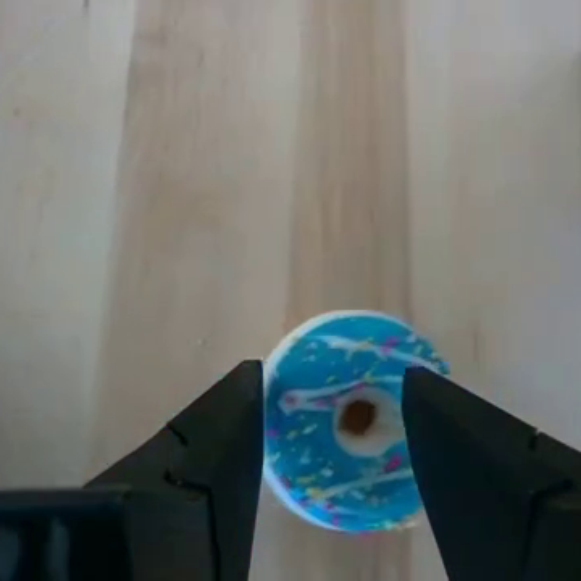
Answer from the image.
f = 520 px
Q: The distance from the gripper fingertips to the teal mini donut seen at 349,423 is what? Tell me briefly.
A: The teal mini donut seen at 349,423 sits 0.8 centimetres from the gripper's fingertips.
